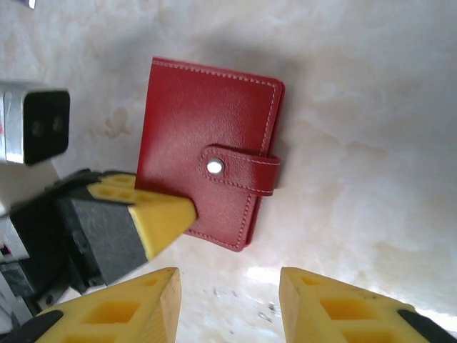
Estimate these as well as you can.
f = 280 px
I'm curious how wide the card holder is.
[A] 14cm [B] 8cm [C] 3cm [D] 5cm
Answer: B
